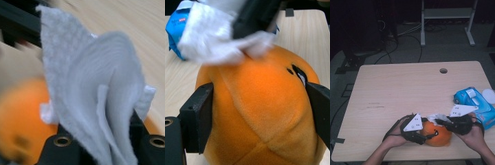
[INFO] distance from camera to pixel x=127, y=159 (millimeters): 70
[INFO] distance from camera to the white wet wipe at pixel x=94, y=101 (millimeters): 79
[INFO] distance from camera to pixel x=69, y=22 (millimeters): 89
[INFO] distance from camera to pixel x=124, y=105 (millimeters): 79
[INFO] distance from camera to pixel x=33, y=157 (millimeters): 100
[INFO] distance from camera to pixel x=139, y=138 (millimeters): 78
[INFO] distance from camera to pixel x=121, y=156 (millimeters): 70
